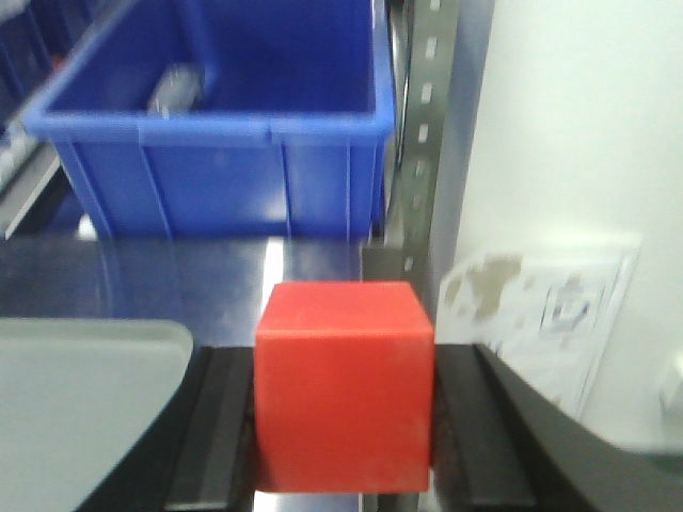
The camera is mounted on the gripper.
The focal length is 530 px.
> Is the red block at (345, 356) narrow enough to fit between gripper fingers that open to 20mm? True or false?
False
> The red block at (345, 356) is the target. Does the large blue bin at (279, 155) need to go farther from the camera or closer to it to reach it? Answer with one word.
closer
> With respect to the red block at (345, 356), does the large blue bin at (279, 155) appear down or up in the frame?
up
